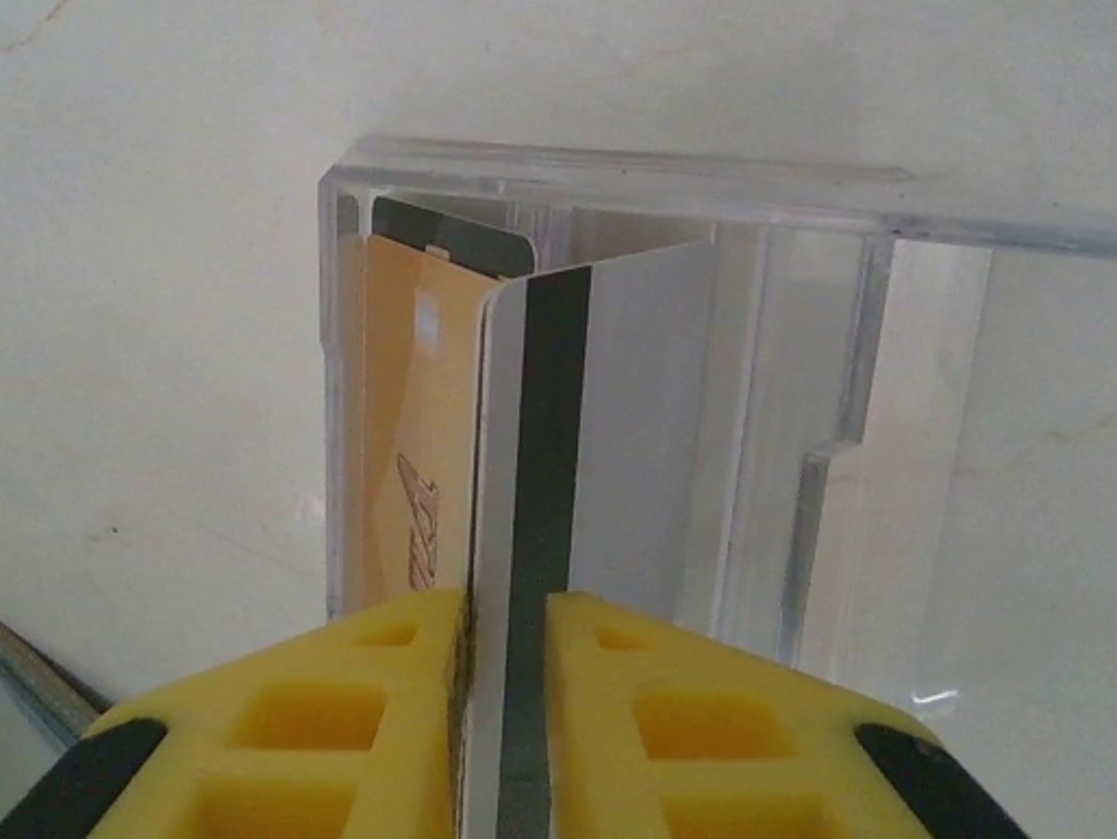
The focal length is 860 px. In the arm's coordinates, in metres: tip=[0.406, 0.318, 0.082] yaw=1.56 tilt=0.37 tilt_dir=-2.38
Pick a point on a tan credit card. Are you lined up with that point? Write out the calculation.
Tan credit card: at (409, 444)
Where the gripper would land: (508, 629)
Error right in the image ≈ -0.022 m
Error up in the image ≈ 0.009 m
Image right, in the arm's axes = (cos(yaw), sin(yaw)) = (cos(1.56), sin(1.56)) = (0.011, 1.000)
Image up, in the arm's axes = (-sin(yaw), cos(yaw)) = (-1.000, 0.011)
Move = error right · image right + error up · image up = -0.022 · (0.011, 1.000) + 0.009 · (-1.000, 0.011) = (-0.009, -0.022) m
Target = tip + move = (0.406, 0.318) + (-0.009, -0.022) = (0.397, 0.296) m
Distance to move = √((-0.009)² + (-0.022)²) = 0.024 m
Lined up (within 0.02 m)? 0.024 ≥ 0.02, so no
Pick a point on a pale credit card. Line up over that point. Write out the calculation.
Pale credit card: at (620, 379)
Where the gripper would land: (508, 629)
Error right in the image ≈ 0.009 m
Error up in the image ≈ 0.022 m
Image right, in the arm's axes = (cos(yaw), sin(yaw)) = (cos(1.56), sin(1.56)) = (0.011, 1.000)
Image up, in the arm's axes = (-sin(yaw), cos(yaw)) = (-1.000, 0.011)
Move = error right · image right + error up · image up = 0.009 · (0.011, 1.000) + 0.022 · (-1.000, 0.011) = (-0.022, 0.009) m
Target = tip + move = (0.406, 0.318) + (-0.022, 0.009) = (0.384, 0.327) m
Distance to move = √((-0.022)² + 0.009²) = 0.024 m
Already lined up (within 0.02 m)? 0.024 ≥ 0.02, so no
